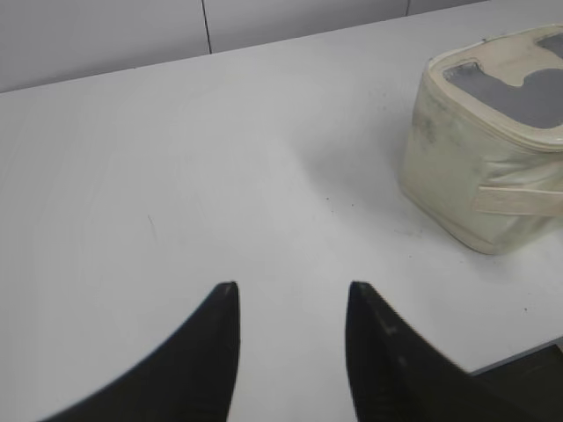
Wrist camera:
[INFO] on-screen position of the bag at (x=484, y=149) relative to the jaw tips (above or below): above
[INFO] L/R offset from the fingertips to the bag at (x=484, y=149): 16 centimetres to the right
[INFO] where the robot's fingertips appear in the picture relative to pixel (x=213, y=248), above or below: below
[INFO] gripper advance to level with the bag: 24 centimetres
